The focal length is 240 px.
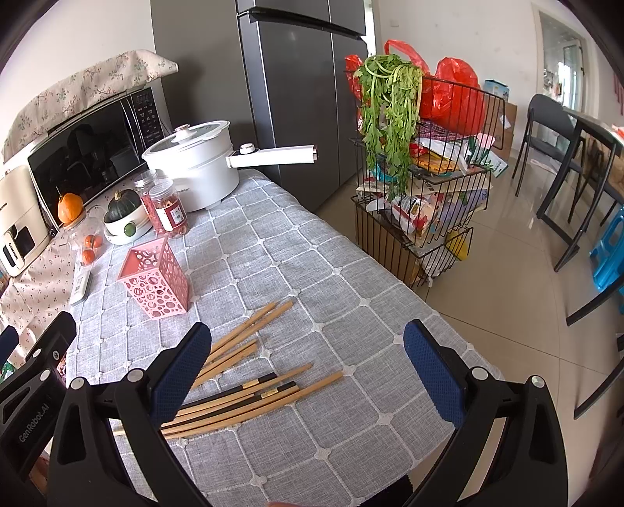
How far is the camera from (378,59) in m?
0.278

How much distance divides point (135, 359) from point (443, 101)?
59.6 centimetres

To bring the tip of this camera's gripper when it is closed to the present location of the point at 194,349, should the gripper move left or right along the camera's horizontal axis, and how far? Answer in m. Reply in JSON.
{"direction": "left", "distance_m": 0.049}

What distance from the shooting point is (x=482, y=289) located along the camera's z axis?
631 millimetres

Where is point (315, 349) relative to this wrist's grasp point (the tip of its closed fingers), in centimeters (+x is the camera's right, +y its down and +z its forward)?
(0.7, 7.0, 13.6)

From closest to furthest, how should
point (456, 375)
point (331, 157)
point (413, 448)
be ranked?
point (456, 375) < point (413, 448) < point (331, 157)

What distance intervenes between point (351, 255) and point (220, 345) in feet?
0.759

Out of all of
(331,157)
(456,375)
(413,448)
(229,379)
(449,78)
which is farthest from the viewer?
(331,157)

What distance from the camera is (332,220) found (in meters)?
0.940

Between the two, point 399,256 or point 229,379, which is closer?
point 229,379

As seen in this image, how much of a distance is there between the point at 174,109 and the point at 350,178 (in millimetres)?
887

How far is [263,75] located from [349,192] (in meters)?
0.698

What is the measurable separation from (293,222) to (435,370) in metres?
0.400

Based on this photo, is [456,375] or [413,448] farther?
[413,448]

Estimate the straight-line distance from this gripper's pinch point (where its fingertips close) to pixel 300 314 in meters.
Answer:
0.180

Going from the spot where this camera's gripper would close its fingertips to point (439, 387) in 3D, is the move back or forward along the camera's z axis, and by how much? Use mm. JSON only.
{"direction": "back", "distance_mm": 60}

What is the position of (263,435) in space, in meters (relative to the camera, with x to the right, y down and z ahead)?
(-0.045, 0.181, 0.193)

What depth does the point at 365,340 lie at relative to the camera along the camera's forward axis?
0.264m

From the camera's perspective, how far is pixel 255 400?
0.725 feet

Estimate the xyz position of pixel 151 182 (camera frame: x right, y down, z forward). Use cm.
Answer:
(-32.5, -15.6, 40.4)

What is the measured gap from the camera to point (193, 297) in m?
0.343

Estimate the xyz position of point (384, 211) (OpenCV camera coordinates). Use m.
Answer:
(0.192, -0.117, 0.574)

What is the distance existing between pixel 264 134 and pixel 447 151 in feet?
1.599

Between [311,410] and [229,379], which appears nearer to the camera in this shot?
[311,410]

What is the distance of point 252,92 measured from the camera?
21.12 inches

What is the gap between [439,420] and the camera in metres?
0.176

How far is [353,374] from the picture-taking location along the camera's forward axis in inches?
9.27
